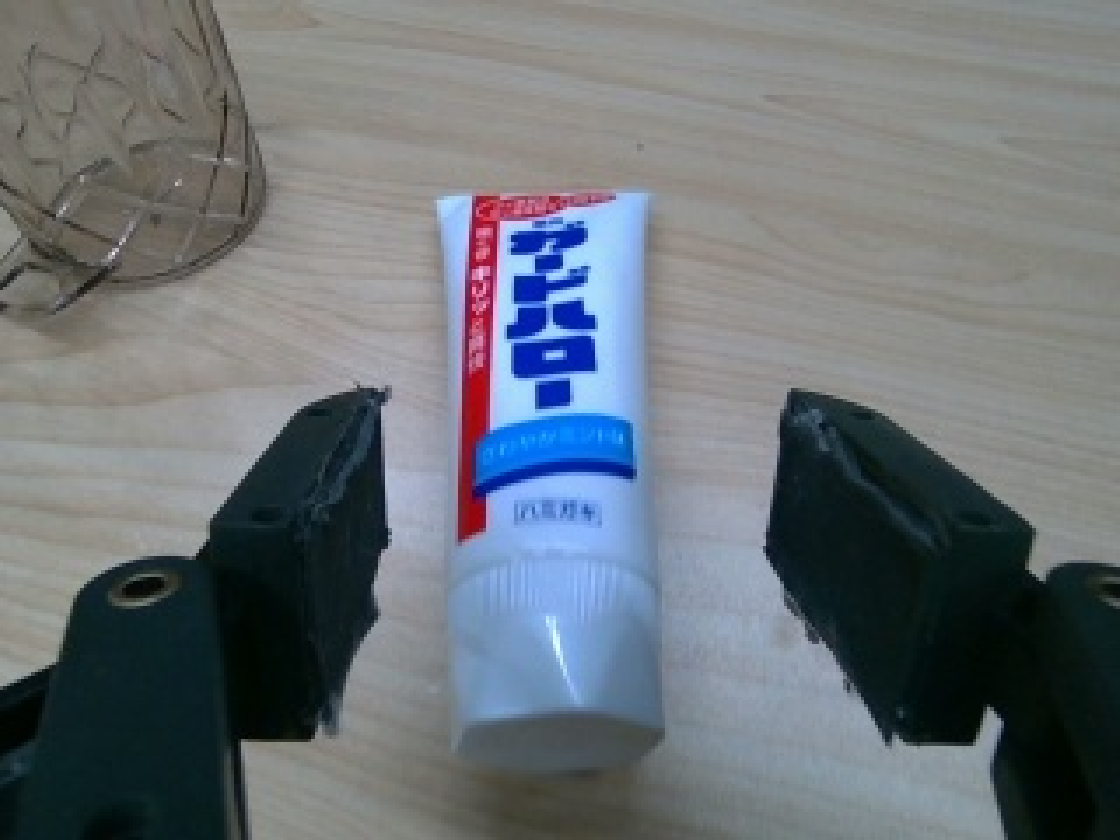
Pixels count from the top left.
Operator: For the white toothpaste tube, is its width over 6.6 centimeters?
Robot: No
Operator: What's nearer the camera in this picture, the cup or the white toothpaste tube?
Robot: The white toothpaste tube
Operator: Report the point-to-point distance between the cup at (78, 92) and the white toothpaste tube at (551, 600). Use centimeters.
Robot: 15 centimeters
